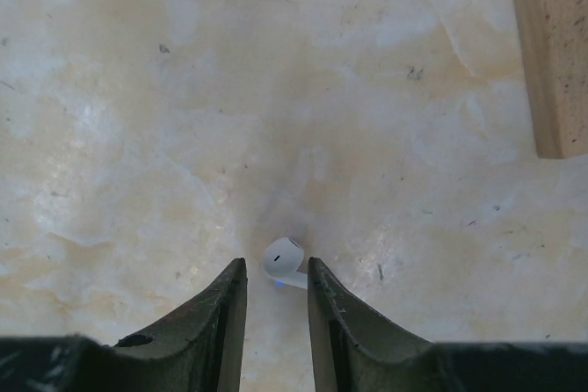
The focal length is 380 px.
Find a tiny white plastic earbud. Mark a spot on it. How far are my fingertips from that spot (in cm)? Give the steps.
Where the fingertips would meet: at (277, 266), depth ~ 14.9 cm
Tiny white plastic earbud: at (280, 259), depth ~ 16.0 cm
Ahead = object depth - fingertip depth = 16.0 - 14.9 = 1.1 cm
Right of the fingertips ~ 0.1 cm
Down from the fingertips ~ -0.1 cm
Distance = sqrt(ahead**2 + right**2 + down**2) = sqrt(1.1**2 + 0.1**2 + (-0.1)**2) = 1.1 cm
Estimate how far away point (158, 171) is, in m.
0.160
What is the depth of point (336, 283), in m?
0.116
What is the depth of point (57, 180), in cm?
16.0
